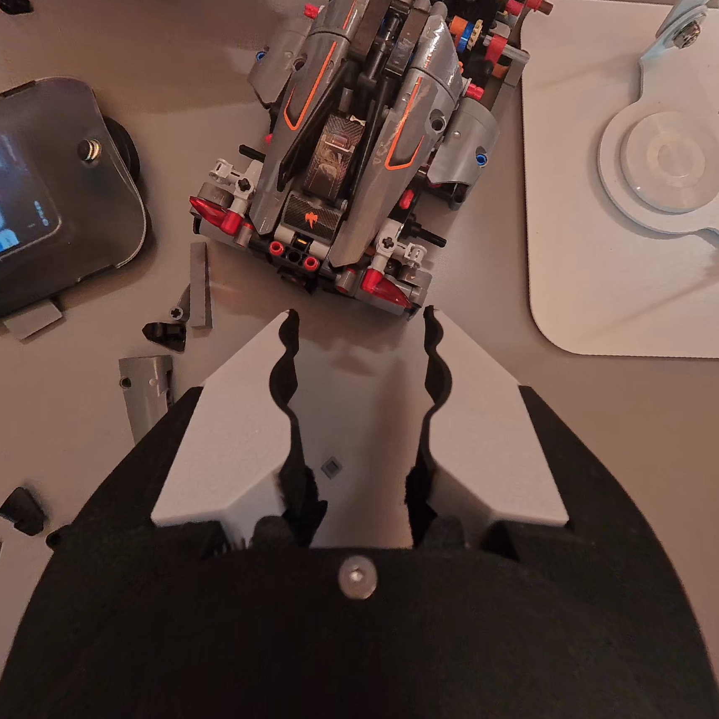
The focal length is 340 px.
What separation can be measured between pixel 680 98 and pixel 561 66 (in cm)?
7.5

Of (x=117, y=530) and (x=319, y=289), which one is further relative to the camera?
(x=319, y=289)

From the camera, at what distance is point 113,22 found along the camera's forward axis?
190 millimetres

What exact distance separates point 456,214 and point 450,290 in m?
0.046

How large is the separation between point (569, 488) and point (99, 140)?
23.9 cm

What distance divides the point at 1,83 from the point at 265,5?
15.8 cm

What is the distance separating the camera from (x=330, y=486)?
17.9cm

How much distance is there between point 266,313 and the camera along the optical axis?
0.604 ft

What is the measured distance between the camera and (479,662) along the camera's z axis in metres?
0.043

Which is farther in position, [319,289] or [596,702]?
[319,289]

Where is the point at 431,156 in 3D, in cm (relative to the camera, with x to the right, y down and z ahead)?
(3.2, -9.3, 14.7)

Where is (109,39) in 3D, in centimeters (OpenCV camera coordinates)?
(-14.7, -18.9, 18.9)

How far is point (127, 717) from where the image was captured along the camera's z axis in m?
0.040

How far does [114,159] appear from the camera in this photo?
164 mm

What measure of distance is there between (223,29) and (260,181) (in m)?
0.142

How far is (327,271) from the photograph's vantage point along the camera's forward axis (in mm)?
144

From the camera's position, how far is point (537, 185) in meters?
0.193

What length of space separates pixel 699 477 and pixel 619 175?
17.6cm

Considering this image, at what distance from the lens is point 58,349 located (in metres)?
0.177

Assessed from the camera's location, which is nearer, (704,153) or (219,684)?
(219,684)

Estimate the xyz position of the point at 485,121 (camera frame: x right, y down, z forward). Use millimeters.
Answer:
(58, -111, 150)
